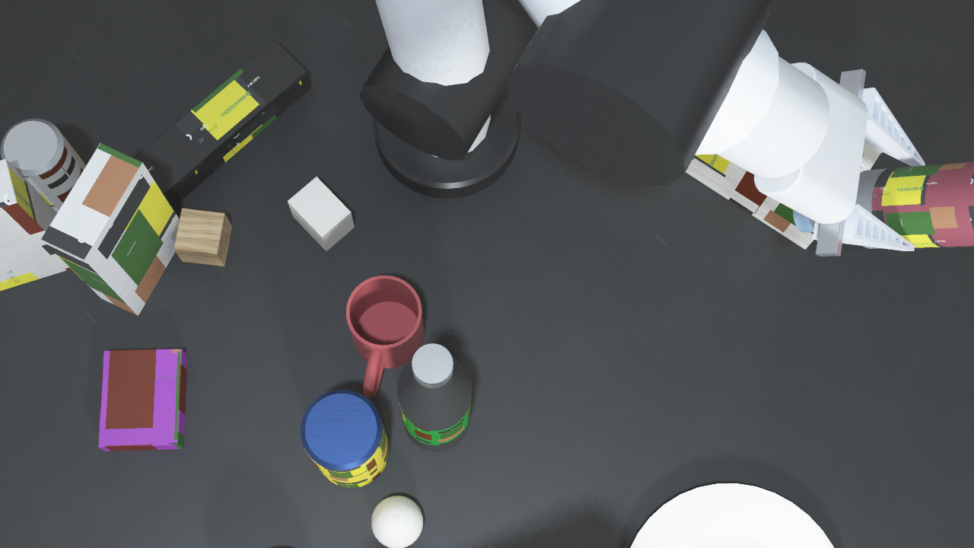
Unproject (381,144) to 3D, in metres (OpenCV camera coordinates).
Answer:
(-0.099, -0.121, 1.159)

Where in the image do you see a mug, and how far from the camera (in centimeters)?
(384,323), 114.0 centimeters

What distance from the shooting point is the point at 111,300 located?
1122 millimetres

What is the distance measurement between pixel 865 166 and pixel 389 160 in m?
0.427

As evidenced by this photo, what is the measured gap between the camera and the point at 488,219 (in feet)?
3.860

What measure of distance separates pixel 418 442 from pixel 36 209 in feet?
1.259

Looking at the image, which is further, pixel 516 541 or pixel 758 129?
pixel 516 541

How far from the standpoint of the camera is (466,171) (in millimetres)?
1153

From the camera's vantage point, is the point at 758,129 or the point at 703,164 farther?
the point at 703,164

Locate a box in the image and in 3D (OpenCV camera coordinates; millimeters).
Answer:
(224,122), at (-246, -142, 1155)

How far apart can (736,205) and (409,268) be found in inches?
12.61

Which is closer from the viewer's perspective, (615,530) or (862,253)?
(615,530)

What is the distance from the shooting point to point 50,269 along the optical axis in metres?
1.134

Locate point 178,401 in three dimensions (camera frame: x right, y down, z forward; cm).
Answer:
(-27.4, 11.3, 109.3)

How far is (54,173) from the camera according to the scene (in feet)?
3.452

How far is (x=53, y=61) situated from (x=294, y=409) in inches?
16.82

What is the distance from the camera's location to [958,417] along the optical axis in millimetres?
1133

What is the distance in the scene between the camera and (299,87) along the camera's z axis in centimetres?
118.9

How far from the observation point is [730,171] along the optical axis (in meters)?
1.135
